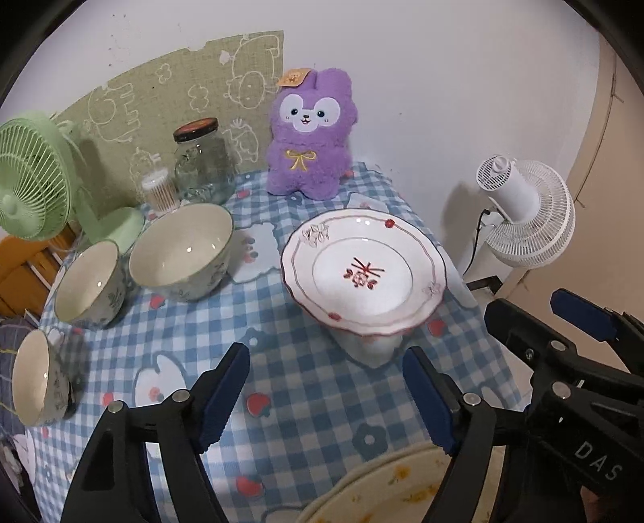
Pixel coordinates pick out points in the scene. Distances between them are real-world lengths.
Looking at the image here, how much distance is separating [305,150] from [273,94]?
0.14m

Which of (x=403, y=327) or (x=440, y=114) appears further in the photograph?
(x=440, y=114)

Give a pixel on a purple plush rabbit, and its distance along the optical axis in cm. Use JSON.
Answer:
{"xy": [312, 137], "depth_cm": 30.9}

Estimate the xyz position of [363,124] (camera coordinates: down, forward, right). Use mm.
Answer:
(-303, 407, 75)

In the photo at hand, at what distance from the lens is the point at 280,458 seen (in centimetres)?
16.4

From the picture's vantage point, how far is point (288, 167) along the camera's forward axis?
33.6 cm

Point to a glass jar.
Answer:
[203, 163]

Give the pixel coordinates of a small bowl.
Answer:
(36, 384)

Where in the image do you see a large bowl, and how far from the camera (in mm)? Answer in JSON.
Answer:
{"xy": [181, 252], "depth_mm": 264}

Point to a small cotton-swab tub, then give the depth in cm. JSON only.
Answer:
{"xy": [158, 189], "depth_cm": 32.5}

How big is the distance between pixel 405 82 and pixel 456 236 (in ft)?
1.82

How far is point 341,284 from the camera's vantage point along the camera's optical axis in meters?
0.27

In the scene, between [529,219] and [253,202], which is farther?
[529,219]

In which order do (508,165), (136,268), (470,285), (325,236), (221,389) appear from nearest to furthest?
(221,389) → (136,268) → (325,236) → (508,165) → (470,285)

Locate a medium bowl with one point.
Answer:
(89, 284)

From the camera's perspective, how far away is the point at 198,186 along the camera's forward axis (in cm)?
33.3

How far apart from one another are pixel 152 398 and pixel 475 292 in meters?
1.37

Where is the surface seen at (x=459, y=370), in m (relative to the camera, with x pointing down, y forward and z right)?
(0.090, 0.211, 0.135)

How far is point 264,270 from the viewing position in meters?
0.29

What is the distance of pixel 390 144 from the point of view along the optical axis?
17.82 inches

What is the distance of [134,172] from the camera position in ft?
1.12

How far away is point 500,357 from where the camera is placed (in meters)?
0.22

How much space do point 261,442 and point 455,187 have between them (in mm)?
700
